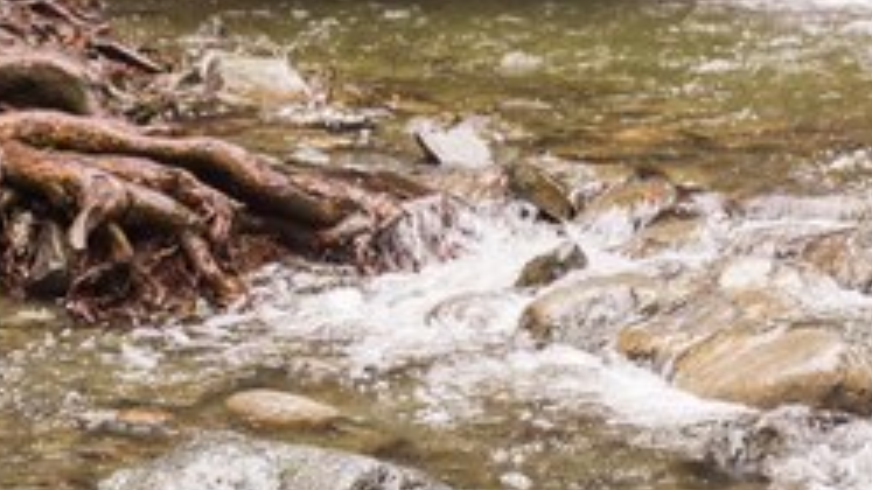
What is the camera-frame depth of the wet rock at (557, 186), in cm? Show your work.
Edge pixels: (502, 172), (599, 188)
True size across the view ≈ 41.3 cm
Size in pixels = sqrt((599 - 502)^2 + (188 - 172)^2) = 98 px
Focal length ≈ 2200 px
Distance = focal length * true size / size in pixels = 2200 * 41.3 / 98 = 927.1 cm
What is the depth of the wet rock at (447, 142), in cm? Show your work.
Edge pixels: (416, 143), (492, 148)
True size across the view ≈ 34.0 cm
Size in pixels = sqrt((492 - 416)^2 + (148 - 143)^2) = 76 px
Distance = focal length * true size / size in pixels = 2200 * 34.0 / 76 = 984.2 cm
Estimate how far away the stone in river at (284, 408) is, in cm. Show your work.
Edge pixels: (225, 407), (341, 414)
True size across the view ≈ 34.8 cm
Size in pixels = sqrt((341 - 225)^2 + (414 - 407)^2) = 116 px
Distance = focal length * true size / size in pixels = 2200 * 34.8 / 116 = 660.0 cm
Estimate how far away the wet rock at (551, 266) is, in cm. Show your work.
Edge pixels: (514, 285), (584, 251)
True size across the view ≈ 29.2 cm
Size in pixels = sqrt((584 - 514)^2 + (285 - 251)^2) = 78 px
Distance = focal length * true size / size in pixels = 2200 * 29.2 / 78 = 823.6 cm
